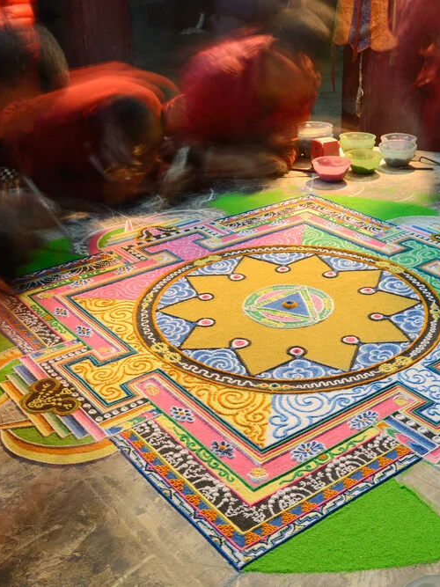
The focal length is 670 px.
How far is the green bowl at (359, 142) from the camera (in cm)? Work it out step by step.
Edge pixels: (339, 142), (376, 137)
Physical span ≈ 29.3 cm
Apparent span = √((376 − 339)² + (142 − 137)²) = 37 px
Depth = focal length × physical span / apparent span = 670 × 29.3 / 37 = 530.6 cm
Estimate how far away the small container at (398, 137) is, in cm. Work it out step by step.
Edge pixels: (381, 136), (417, 138)
Physical span ≈ 28.2 cm
Apparent span = √((417 − 381)² + (138 − 136)²) = 36 px
Depth = focal length × physical span / apparent span = 670 × 28.2 / 36 = 524.8 cm
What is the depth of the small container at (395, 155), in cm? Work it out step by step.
Edge pixels: (379, 150), (416, 150)
Physical span ≈ 27.8 cm
Apparent span = 416 − 379 = 37 px
Depth = focal length × physical span / apparent span = 670 × 27.8 / 37 = 503.4 cm
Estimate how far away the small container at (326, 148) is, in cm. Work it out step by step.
Edge pixels: (310, 148), (340, 148)
Physical span ≈ 22.4 cm
Apparent span = 340 − 310 = 30 px
Depth = focal length × physical span / apparent span = 670 × 22.4 / 30 = 500.3 cm
